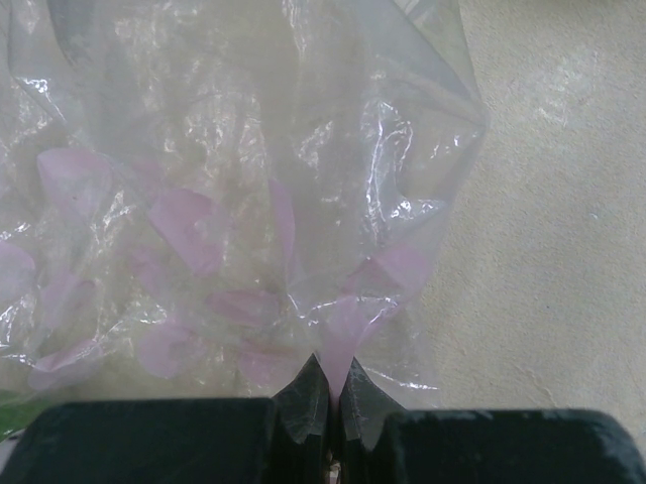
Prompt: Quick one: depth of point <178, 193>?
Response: 17.3 cm.

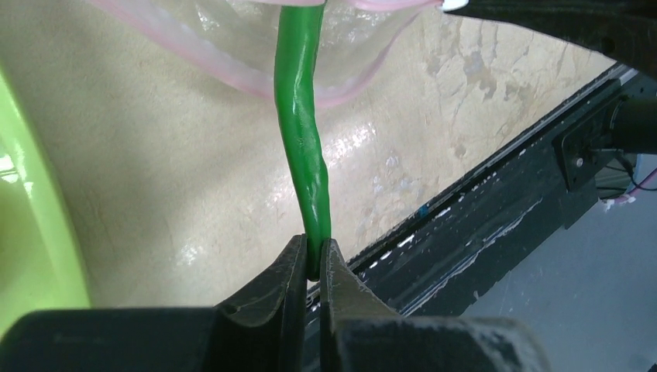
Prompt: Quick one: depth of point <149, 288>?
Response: 21.5 cm.

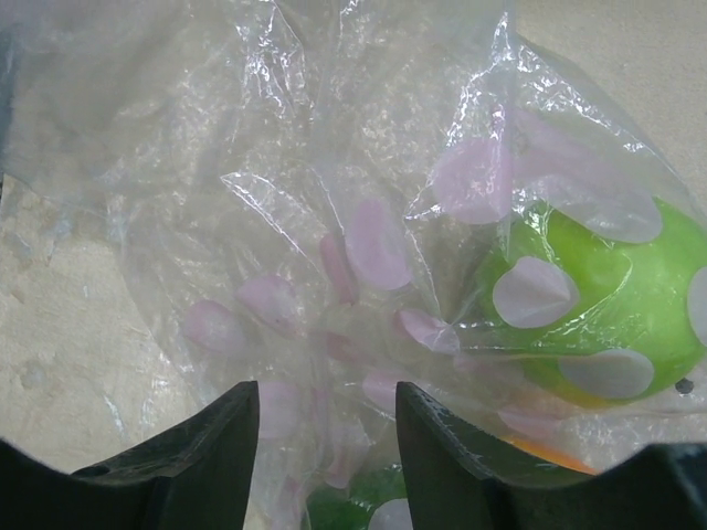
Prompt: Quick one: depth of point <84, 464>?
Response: 20.6 cm.

